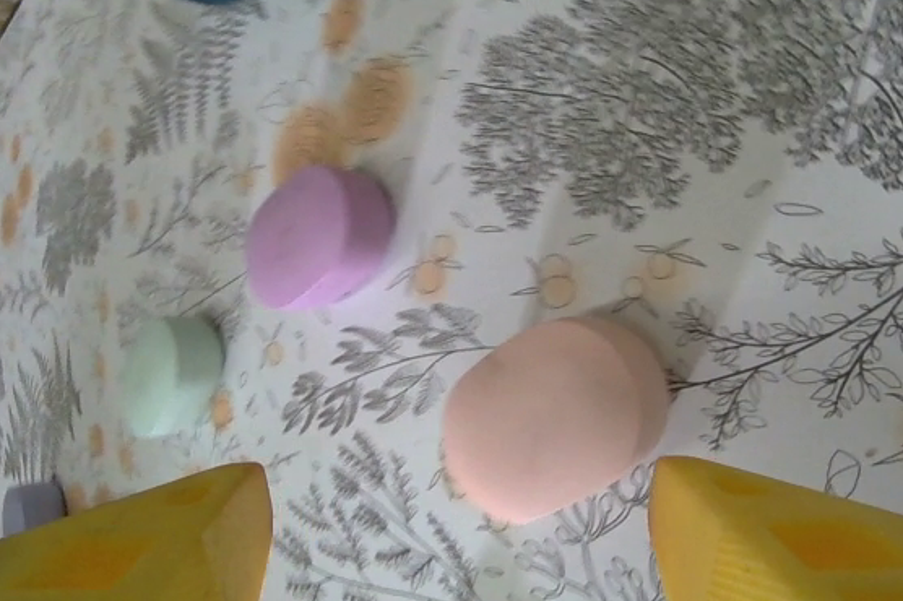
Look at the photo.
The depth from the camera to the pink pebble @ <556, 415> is 0.145 m.
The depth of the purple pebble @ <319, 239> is 0.203 m.
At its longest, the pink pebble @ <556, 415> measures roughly 0.062 m.
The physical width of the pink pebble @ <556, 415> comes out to 0.040 m.
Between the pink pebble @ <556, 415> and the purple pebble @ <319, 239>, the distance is 0.097 m.
